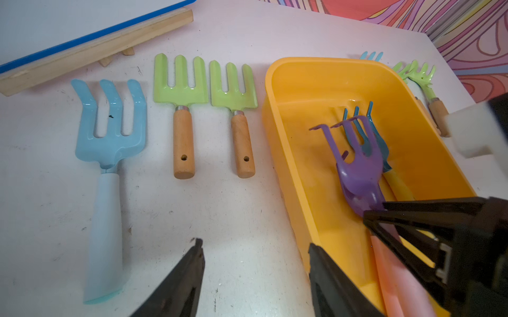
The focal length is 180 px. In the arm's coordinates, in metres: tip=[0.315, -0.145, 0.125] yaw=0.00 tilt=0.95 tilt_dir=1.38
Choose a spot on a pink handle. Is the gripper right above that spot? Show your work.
Pink handle: pixel (395, 269)
Going straight down, the gripper lands at: (227, 252)
Offset right in the picture ≈ 0.182 m
Offset up in the picture ≈ -0.016 m
Picture right, in the arm's axes = (cos(yaw), sin(yaw)) = (cos(0.00), sin(0.00)) = (1.000, 0.000)
Picture up, in the arm's axes = (-sin(yaw), cos(yaw)) = (0.000, 1.000)
Move = offset right × picture right + offset up × picture up = 0.182 × (1.000, 0.000) + (-0.016) × (0.000, 1.000) = (0.182, -0.016) m
New position = tip + move = (0.315, -0.145) + (0.182, -0.016) = (0.497, -0.161) m
Distance to move = √(0.182² + (-0.016)²) = 0.183 m
Lined up (within 0.02 m)? 0.183 ≥ 0.02, so no
